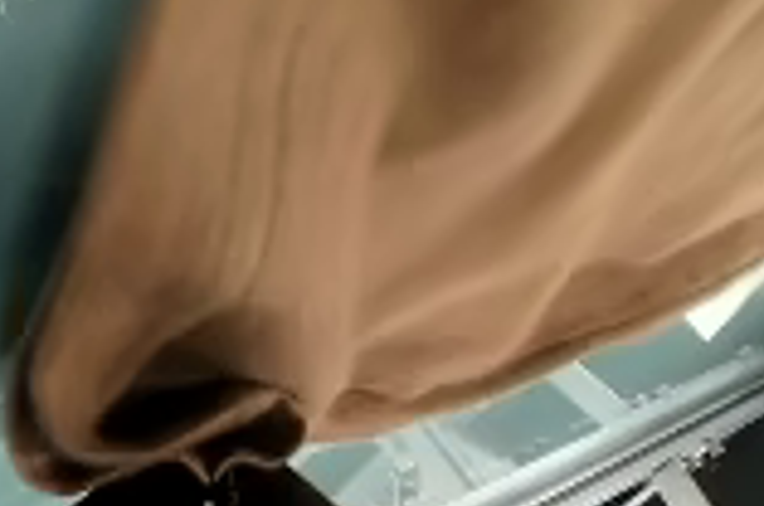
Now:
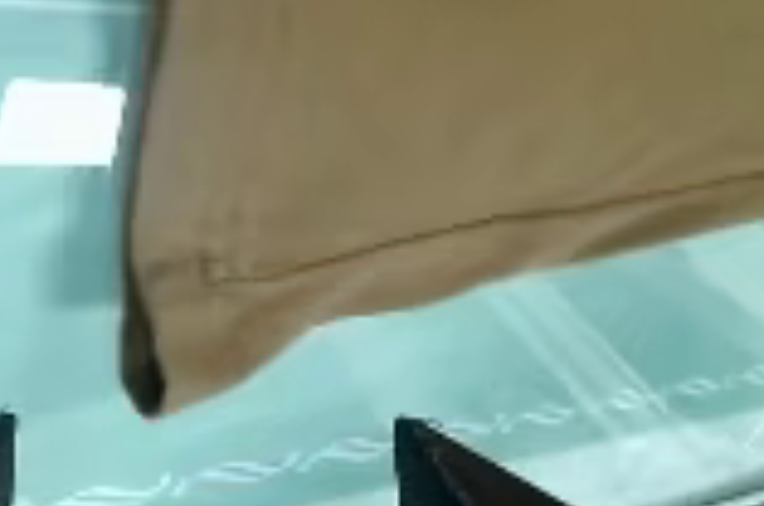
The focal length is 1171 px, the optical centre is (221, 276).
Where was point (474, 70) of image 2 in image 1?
[426, 346]
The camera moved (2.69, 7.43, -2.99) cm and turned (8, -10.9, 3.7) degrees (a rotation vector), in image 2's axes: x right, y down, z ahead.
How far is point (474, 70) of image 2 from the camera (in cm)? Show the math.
In image 1: (426, 346)
Lens distortion: small
Corrected for the turn = (426, 346) rotated by (-8, 10.9, -3.7) degrees = (683, 499)
Parallax in y = 499 - 70 = 429 px
Pixels from centre = 499 - 276 = 223 px
Depth = (focal length × move down - pixels from centre × move ahead) / parallax = (1171 × 7.43 - 223 × (-2.99)) / 429 = (8700.53 - (-666.77)) / 429 = 9367.3 / 429 = 21.8 cm
